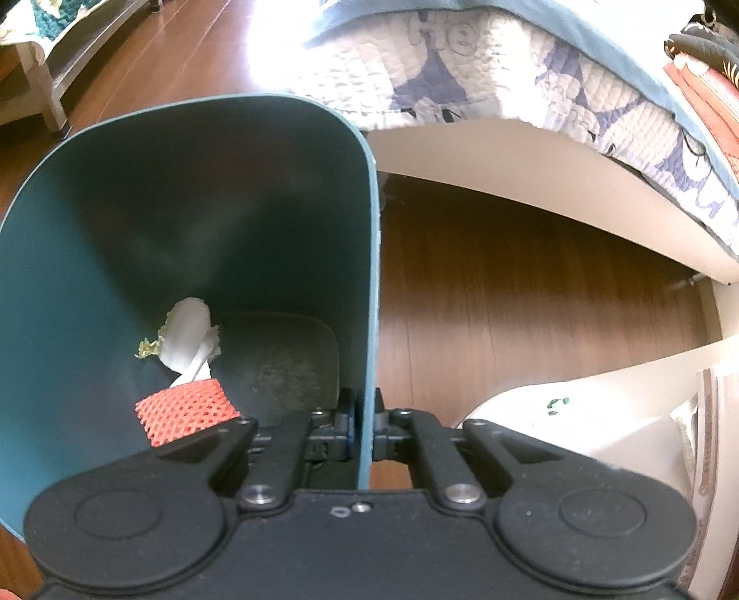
**Question:** Which is nearer to us in this shot, point [457, 367] or point [511, 244]?
**Answer:** point [457, 367]

**Question:** Is it point [577, 303] or point [216, 537] that's farther from the camera?
**Answer:** point [577, 303]

**Question:** How far does point [457, 367] sit from point [329, 530] (inches)?
**Answer:** 18.8 inches

**Question:** Tell me: point [329, 530] or point [455, 208], which is nearer the camera?
**Answer:** point [329, 530]

**Question:** How far is point [511, 244] located from point [455, 208] (inches)?
**Answer:** 5.1 inches

**Question:** Give me the range from the camera to point [421, 73]. Use inches.
**Answer:** 8.3 inches

